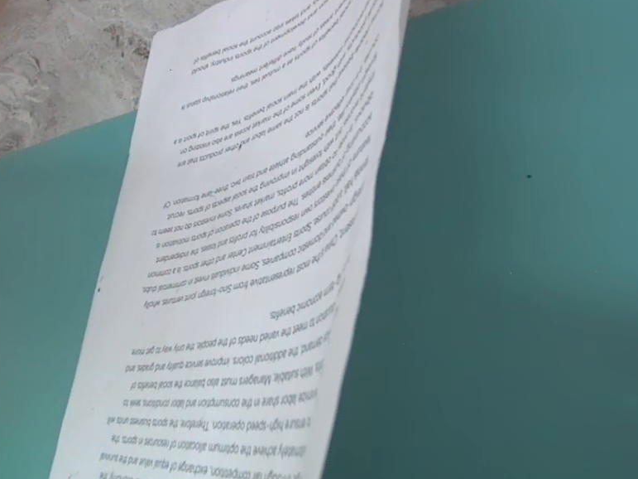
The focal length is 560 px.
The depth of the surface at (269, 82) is 0.241 meters.
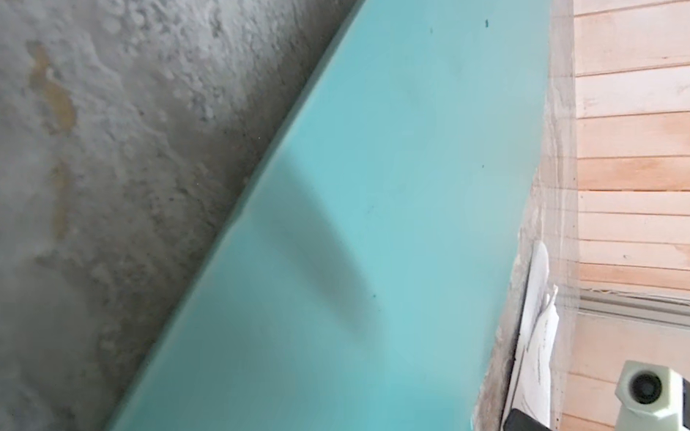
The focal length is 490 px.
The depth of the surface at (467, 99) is 0.207 meters.
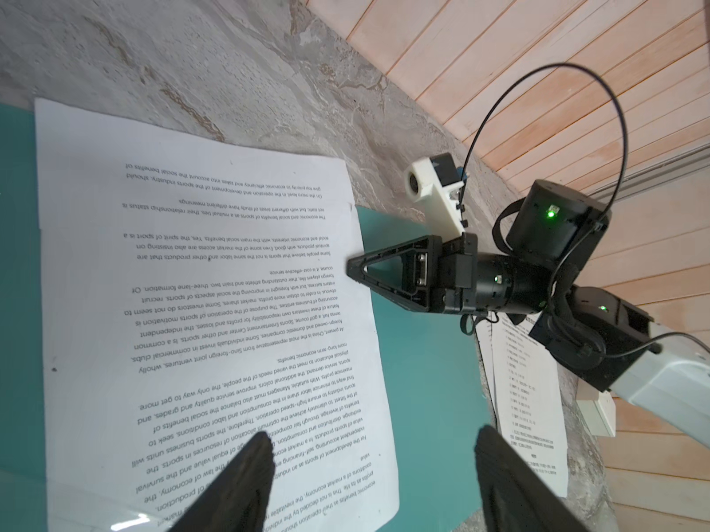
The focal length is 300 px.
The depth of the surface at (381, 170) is 0.374 meters.
